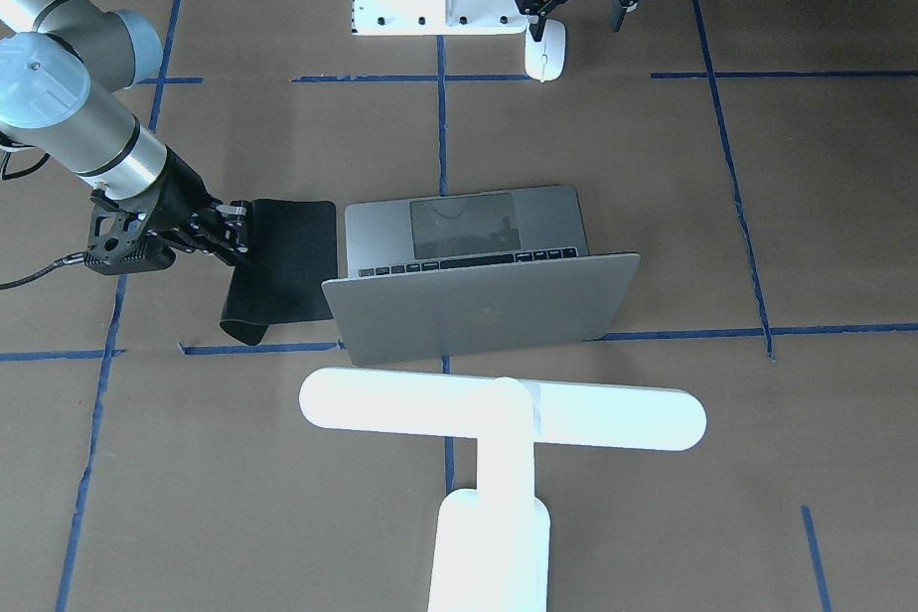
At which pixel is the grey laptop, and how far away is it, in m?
(504, 272), 0.655 m
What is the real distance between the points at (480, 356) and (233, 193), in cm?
39.4
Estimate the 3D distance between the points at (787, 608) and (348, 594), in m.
0.46
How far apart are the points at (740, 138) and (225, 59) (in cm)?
75.1
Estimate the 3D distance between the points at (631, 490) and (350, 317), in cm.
37.1
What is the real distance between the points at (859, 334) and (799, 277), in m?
0.10
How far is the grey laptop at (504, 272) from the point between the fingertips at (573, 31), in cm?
29.0
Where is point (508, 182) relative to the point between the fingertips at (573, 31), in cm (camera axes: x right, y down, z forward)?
-6.8, 14.5, 17.8
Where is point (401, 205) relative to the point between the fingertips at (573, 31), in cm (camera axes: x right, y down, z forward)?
-20.8, 17.8, 15.0
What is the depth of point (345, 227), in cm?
88.6
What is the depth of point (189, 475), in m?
0.76
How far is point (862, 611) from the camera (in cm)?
73.3
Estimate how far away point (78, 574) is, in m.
0.72
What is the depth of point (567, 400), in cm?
46.7
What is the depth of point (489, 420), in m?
0.46
